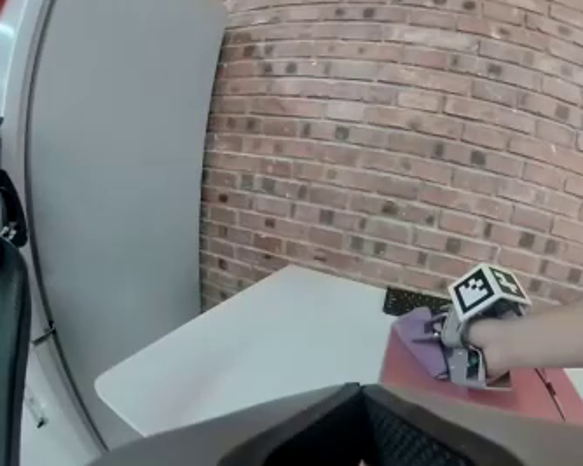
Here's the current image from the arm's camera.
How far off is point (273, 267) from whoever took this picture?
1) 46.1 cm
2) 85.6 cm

2

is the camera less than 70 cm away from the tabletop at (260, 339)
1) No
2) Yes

2

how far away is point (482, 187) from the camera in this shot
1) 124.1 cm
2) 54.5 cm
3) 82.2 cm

2

